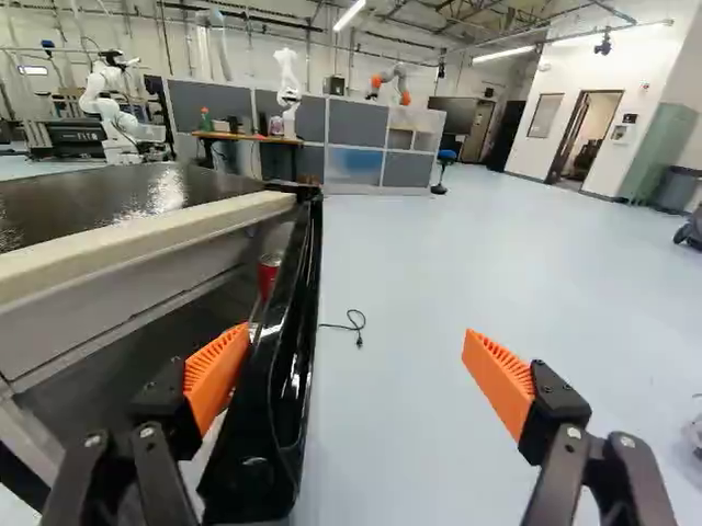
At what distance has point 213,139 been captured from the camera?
2705mm

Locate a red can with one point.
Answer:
[270,276]

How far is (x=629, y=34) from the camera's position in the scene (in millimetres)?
5005

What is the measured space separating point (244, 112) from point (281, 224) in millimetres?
3182

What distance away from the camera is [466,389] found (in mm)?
1129

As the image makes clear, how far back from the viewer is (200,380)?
0.403 feet

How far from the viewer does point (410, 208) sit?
3649 mm

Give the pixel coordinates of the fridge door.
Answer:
(274, 412)

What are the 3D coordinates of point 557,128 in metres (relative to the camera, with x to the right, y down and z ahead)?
(5.034, -3.710, 6.630)

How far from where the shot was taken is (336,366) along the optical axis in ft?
3.808

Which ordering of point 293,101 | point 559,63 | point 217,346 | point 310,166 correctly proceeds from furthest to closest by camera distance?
1. point 559,63
2. point 310,166
3. point 293,101
4. point 217,346

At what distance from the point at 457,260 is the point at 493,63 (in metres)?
9.860

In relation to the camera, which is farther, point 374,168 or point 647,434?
point 374,168

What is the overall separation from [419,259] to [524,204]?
139.24 inches

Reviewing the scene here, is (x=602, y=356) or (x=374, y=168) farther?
(x=374, y=168)

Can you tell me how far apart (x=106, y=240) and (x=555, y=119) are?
30.189 feet

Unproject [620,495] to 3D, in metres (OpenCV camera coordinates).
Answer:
(0.093, 0.080, 0.089)

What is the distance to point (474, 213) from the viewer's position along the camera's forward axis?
12.343ft

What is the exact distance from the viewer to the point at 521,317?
1.653 m
